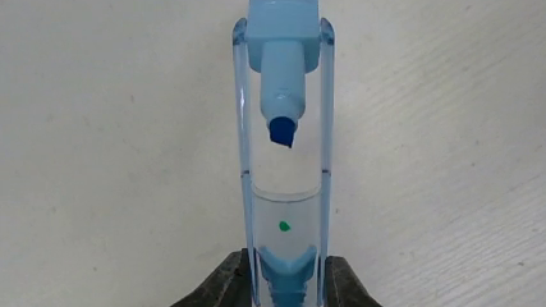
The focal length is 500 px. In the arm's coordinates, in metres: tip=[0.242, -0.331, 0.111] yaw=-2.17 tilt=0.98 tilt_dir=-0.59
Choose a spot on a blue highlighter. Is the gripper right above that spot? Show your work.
Blue highlighter: at (281, 21)
Spot straight below the gripper: (289, 267)
Offset right in the image ≈ 0.000 m
Offset up in the image ≈ 0.060 m
Image right, in the arm's axes = (cos(yaw), sin(yaw)) = (cos(-2.17), sin(-2.17)) = (-0.564, -0.826)
Image up, in the arm's axes = (-sin(yaw), cos(yaw)) = (0.826, -0.564)
Move = offset right × image right + offset up × image up = 0.000 × (-0.564, -0.826) + 0.060 × (0.826, -0.564) = (0.050, -0.034) m
New position = tip + move = (0.242, -0.331) + (0.050, -0.034) = (0.292, -0.365) m
Distance to move = √(0.050² + (-0.034)²) = 0.060 m
Lined up (within 0.02 m)? 0.060 ≥ 0.02, so no
